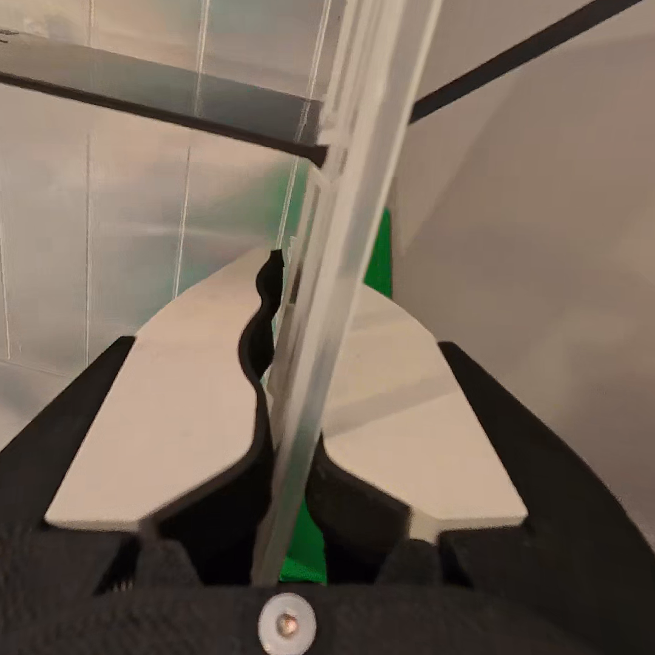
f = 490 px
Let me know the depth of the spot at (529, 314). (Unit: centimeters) 30.2 centimeters.
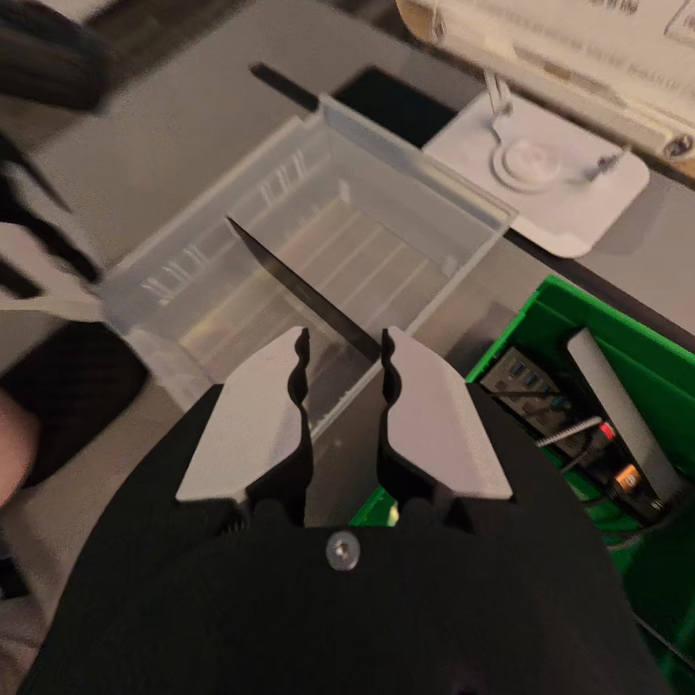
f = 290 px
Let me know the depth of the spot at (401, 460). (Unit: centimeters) 7.0 centimeters.
